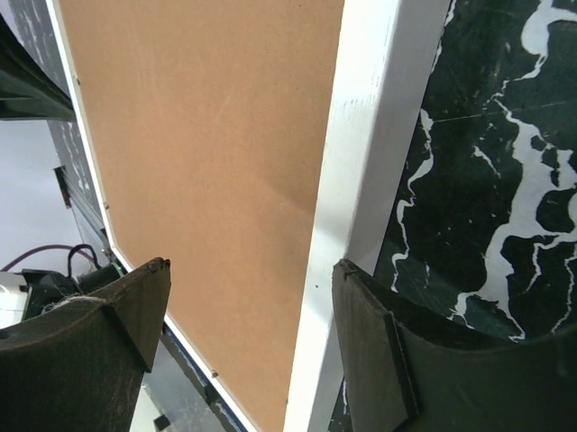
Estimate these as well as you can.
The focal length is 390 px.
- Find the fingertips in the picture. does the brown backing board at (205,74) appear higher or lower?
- The brown backing board at (205,74) is higher in the picture.
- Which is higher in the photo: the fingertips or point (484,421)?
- In the photo, the fingertips appear higher than point (484,421).
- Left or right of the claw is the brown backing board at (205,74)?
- Left, that's it.
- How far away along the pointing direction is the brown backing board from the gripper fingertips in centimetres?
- 9.9 centimeters ahead.
